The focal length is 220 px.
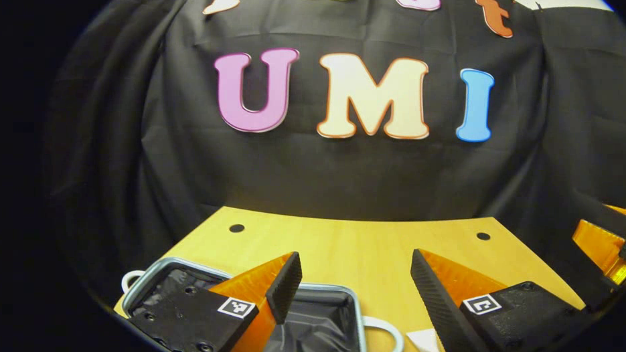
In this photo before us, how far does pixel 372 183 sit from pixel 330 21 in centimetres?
63.8

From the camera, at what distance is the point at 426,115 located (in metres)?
0.59

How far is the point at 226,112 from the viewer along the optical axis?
68.1 cm

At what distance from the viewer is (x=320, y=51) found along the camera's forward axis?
0.55 m

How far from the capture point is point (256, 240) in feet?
2.04

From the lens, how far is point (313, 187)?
0.76 m

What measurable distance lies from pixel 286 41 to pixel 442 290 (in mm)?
733

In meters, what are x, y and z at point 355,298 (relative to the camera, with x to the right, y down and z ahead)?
(0.062, 0.247, 0.318)

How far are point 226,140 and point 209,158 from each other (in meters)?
0.12

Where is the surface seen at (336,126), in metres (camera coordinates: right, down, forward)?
(0.071, -0.178, 0.653)

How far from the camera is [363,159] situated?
69.0 cm

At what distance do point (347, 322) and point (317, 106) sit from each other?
0.64 m

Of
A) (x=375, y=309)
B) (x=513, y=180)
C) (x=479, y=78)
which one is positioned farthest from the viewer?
(x=513, y=180)

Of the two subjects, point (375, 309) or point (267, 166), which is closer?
point (375, 309)

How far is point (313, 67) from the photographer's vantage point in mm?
576

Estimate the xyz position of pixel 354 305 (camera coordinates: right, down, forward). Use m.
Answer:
(0.058, 0.258, 0.306)

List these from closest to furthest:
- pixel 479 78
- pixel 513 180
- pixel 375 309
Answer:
1. pixel 375 309
2. pixel 479 78
3. pixel 513 180

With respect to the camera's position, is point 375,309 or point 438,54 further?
point 438,54

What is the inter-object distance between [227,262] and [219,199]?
1.356ft

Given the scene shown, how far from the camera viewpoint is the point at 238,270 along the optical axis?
47.9 cm

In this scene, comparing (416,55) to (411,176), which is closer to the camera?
(416,55)

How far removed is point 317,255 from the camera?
0.56 metres

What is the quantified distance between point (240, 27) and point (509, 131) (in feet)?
3.58
